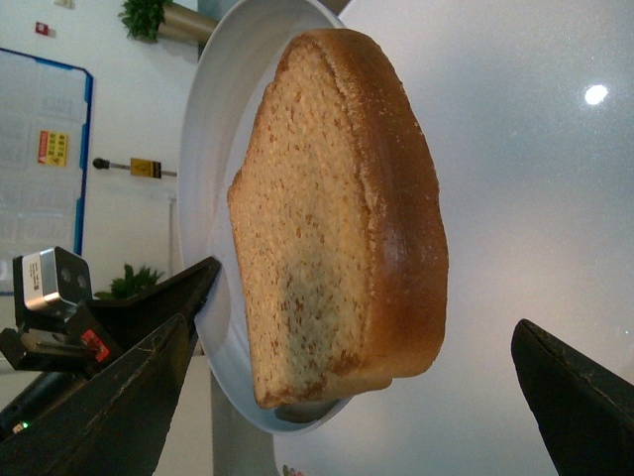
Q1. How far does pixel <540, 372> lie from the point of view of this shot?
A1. ~8.9 cm.

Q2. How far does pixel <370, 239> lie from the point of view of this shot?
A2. ~7.8 cm.

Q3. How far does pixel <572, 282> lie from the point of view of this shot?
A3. ~34.6 cm.

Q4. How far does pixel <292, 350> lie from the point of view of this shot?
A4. ~13.0 cm.

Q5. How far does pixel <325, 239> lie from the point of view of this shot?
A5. ~10.0 cm.

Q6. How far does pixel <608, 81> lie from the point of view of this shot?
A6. ~33.4 cm.

